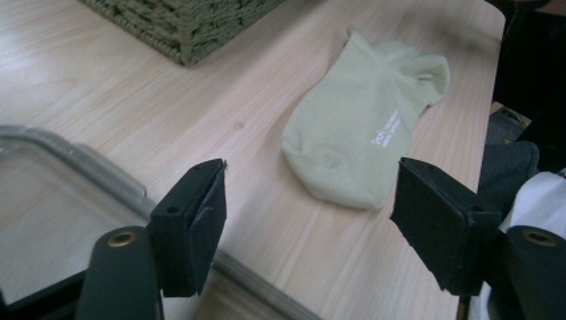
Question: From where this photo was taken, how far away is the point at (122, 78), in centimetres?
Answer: 16.8

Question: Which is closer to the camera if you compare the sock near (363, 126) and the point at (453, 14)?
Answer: sock near (363, 126)

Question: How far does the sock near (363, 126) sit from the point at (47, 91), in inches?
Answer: 7.3

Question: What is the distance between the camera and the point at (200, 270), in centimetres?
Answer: 7.5

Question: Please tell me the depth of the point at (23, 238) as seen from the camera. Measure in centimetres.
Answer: 11.4

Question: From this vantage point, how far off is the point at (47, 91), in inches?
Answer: 6.0

